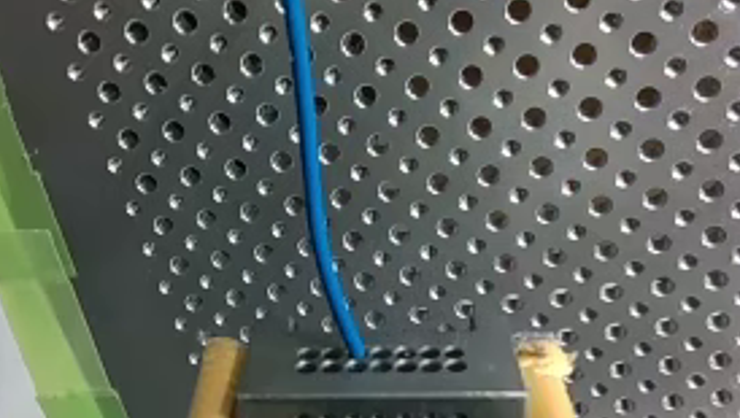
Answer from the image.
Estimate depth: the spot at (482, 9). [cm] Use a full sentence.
The spot at (482, 9) has a depth from the camera of 28.7 cm.
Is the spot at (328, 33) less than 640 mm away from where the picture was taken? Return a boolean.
True
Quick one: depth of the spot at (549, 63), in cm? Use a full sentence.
The z-distance from the camera to the spot at (549, 63) is 29.2 cm.
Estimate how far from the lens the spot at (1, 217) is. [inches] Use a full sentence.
The distance from the camera to the spot at (1, 217) is 14.0 in.
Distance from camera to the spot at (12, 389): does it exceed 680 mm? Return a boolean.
False
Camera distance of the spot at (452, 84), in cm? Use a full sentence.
Along the camera's viewing axis, the spot at (452, 84) is 30.0 cm out.
